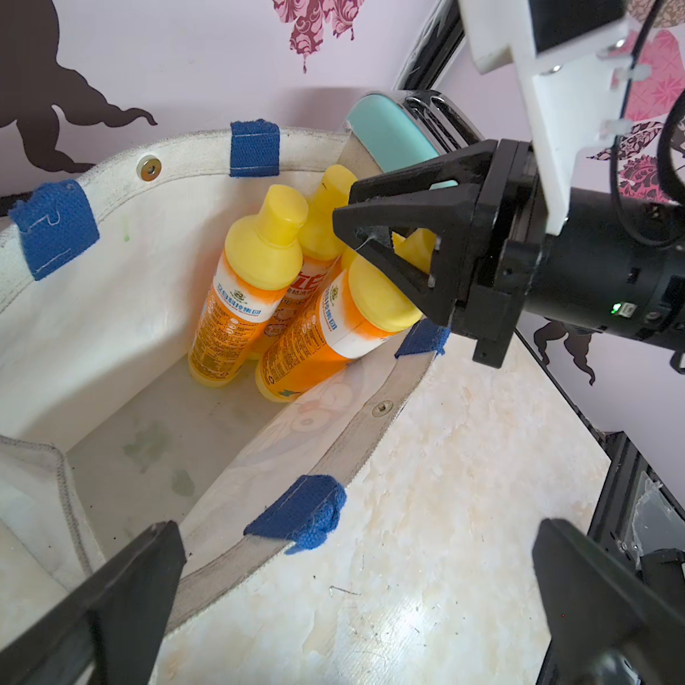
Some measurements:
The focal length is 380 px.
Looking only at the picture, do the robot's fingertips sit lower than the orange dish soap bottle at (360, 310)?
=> yes
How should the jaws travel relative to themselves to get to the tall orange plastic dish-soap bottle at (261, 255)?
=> left by 6.2 cm, then up by 1.3 cm, then forward by 18.8 cm
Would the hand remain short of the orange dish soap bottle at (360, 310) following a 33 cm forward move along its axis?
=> no
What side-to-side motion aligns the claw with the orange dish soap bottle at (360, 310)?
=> right by 0.4 cm
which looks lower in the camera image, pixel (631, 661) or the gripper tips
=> pixel (631, 661)
